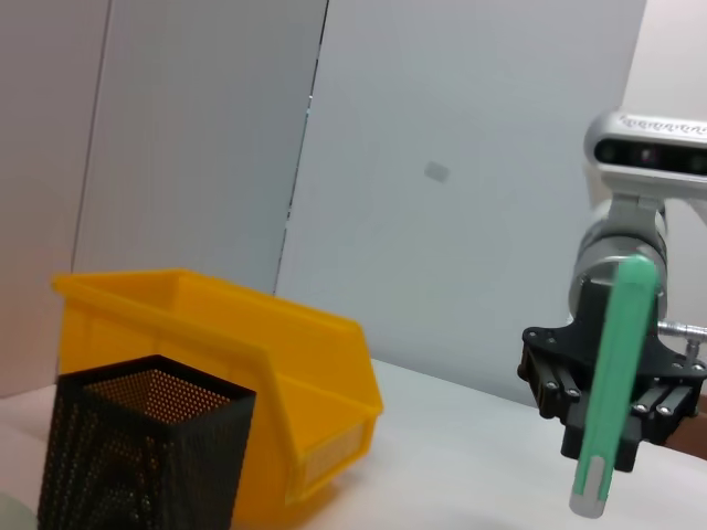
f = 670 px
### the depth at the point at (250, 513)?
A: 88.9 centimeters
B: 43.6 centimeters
B: 43.6 centimeters

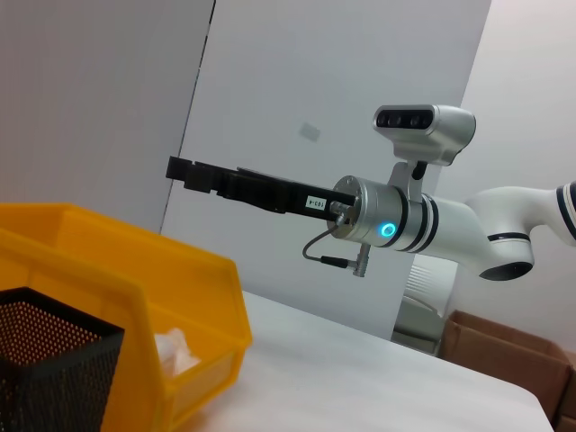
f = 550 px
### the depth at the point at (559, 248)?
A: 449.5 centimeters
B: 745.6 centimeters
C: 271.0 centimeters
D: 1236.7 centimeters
C: 271.0 centimeters

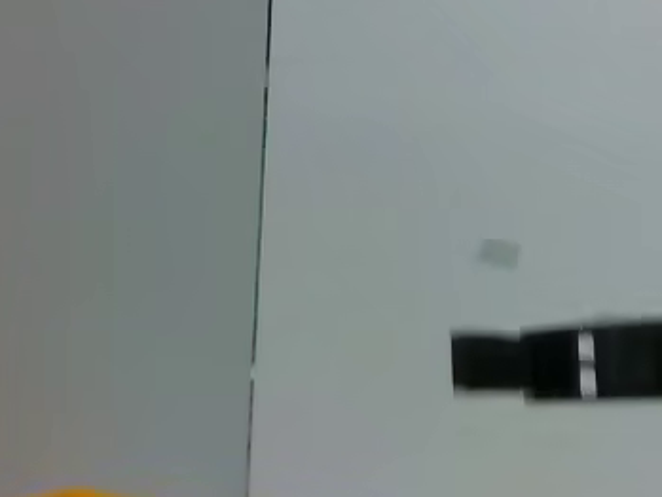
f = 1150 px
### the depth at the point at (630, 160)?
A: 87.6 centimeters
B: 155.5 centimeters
A: 87.6 centimeters

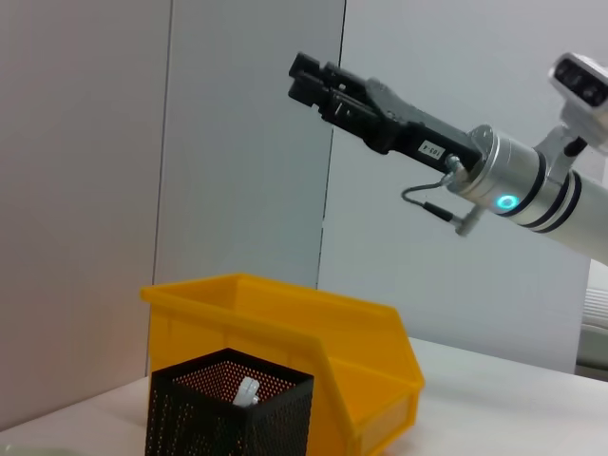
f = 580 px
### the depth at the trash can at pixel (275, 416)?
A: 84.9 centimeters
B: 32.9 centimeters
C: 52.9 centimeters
B: 32.9 centimeters

